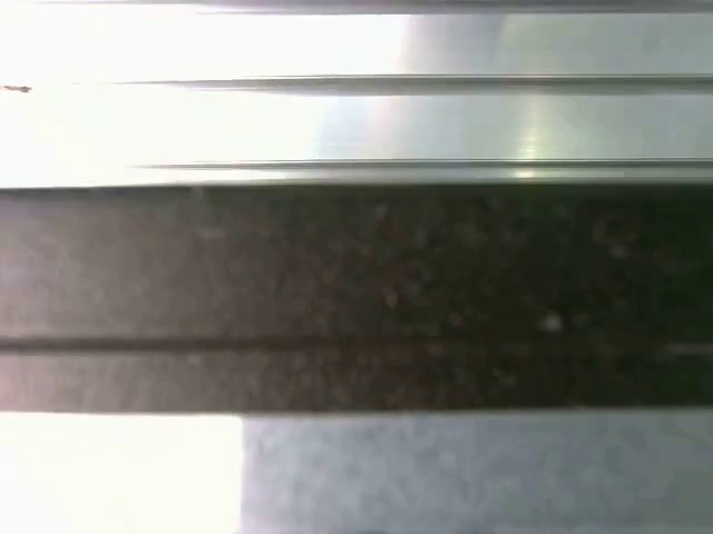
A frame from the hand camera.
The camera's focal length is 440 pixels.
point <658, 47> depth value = 19.3 centimetres.
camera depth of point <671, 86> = 19.3 centimetres.
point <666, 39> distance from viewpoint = 19.3 centimetres.
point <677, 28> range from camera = 19.3 centimetres.
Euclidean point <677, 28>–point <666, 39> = 0.7 centimetres.
